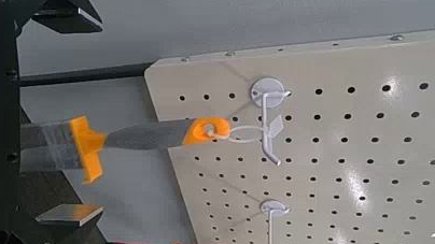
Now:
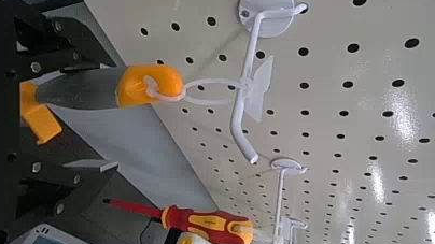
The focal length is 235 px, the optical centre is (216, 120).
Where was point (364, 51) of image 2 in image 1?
[323, 119]
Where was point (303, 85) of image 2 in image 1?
[287, 140]
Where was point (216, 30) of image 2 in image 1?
[234, 101]
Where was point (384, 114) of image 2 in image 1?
[339, 161]
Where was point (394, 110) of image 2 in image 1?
[345, 158]
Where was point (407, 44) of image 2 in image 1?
[345, 117]
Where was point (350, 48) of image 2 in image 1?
[315, 117]
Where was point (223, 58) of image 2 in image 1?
[235, 119]
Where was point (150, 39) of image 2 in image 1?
[185, 104]
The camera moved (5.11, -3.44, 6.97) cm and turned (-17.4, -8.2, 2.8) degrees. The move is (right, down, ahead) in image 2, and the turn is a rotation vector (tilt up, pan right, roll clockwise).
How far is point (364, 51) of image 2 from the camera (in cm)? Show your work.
In image 1: (323, 119)
Lens distortion: small
Without the rotation = (323, 119) rotated by (17.4, 8.2, -2.8) degrees = (372, 35)
Disparity in y = 35 - 51 = -16 px
Pixels from centre = 35 - 120 = -85 px
Depth = (focal length * move down - pixels from centre * move ahead) / disparity = (235 * (-3.44) - (-85) * 6.97) / (-16) = (-808.4 - (-592.45)) / (-16) = -215.95 / (-16) = 13.5 cm
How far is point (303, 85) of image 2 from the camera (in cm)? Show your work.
In image 1: (287, 140)
Lens distortion: small
Without the rotation = (287, 140) rotated by (17.4, 8.2, -2.8) degrees = (327, 62)
Disparity in x = 327 - 303 = 24 px
Pixels from centre = 327 - 216 = 111 px
Depth = (focal length * move right - pixels from centre * move ahead) / disparity = (235 * 5.11 - 111 * 6.97) / 24 = (1200.85 - 773.67) / 24 = 427.18 / 24 = 17.8 cm
